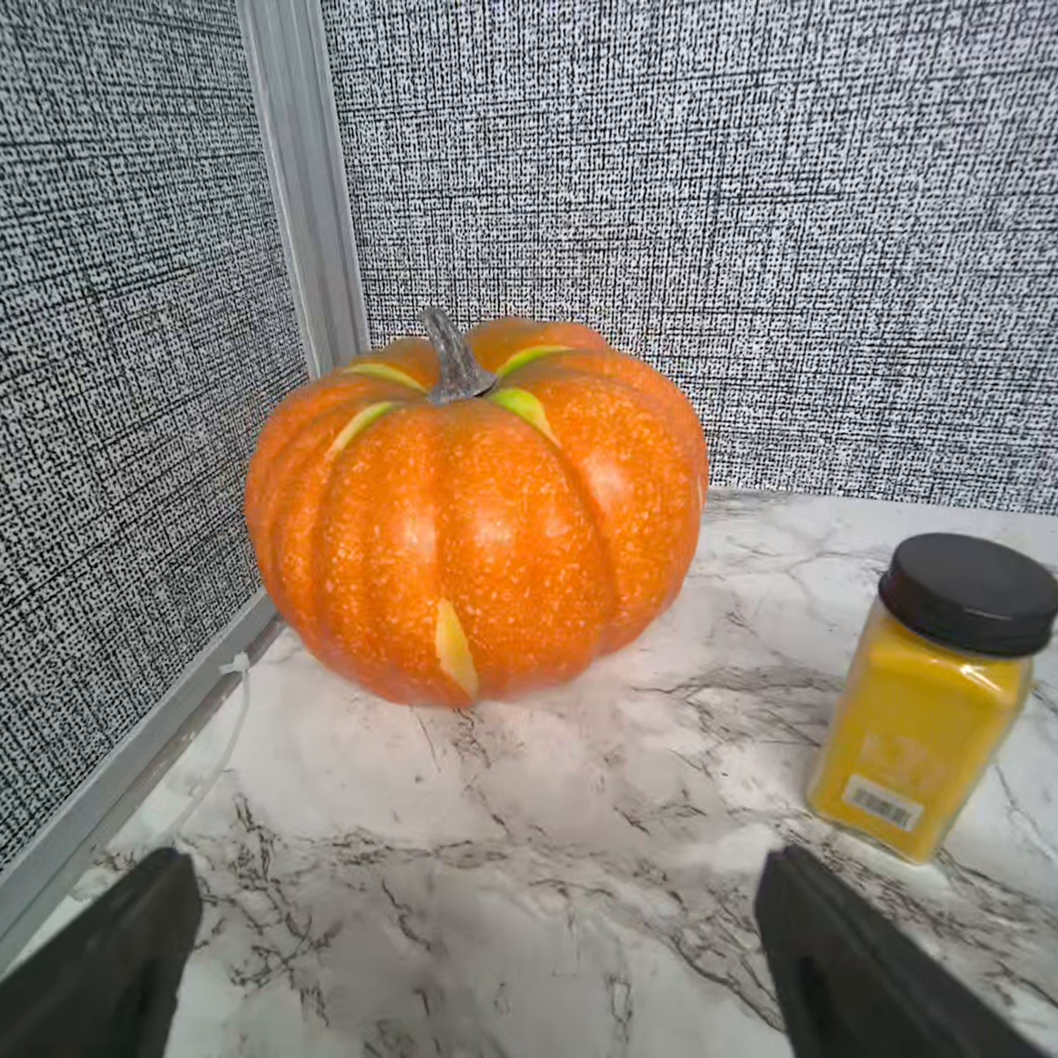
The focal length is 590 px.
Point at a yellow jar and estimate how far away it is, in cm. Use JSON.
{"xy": [968, 604], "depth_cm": 17.1}
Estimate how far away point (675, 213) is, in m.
0.401
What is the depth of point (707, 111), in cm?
37.1
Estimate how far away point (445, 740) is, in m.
0.268
